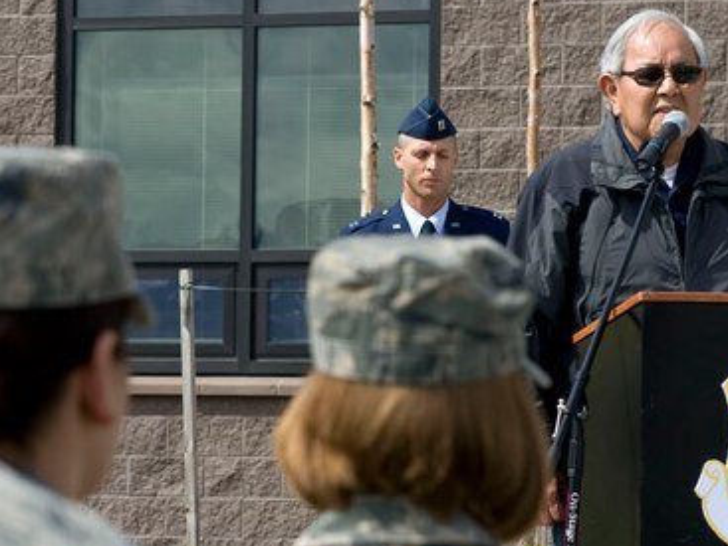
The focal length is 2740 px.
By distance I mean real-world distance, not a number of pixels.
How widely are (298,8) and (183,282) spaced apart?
2.00m

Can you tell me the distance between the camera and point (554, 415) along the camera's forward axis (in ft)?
24.0

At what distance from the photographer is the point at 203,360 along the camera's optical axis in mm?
13147

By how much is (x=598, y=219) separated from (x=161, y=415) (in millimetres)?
6323

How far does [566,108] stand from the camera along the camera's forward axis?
1256 cm

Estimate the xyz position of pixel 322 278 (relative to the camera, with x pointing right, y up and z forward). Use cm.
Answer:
(-5, -1, 303)

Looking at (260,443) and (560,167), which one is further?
(260,443)

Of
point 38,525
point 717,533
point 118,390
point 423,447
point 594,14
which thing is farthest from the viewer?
point 594,14

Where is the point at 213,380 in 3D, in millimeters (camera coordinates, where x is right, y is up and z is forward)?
(-709, -504, 12902)

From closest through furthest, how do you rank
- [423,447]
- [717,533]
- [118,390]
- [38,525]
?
[38,525] < [118,390] < [423,447] < [717,533]

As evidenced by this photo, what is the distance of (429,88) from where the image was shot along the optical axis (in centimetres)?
1292

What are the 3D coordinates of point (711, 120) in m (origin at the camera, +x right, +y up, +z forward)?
(1.57, 0.69, 12.53)

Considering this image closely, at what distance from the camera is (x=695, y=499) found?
5.97 meters

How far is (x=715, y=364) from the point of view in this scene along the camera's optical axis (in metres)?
6.00

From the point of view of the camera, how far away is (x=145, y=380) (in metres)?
12.9

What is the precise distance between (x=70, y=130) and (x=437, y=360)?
34.6 ft

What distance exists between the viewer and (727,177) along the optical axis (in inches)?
272

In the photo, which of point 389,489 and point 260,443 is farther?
point 260,443

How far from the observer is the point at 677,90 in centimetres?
698

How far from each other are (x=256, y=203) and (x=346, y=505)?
10.3m

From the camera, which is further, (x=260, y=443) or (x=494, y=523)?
(x=260, y=443)

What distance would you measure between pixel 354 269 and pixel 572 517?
3.61m

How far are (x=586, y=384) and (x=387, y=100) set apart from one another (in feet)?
21.8
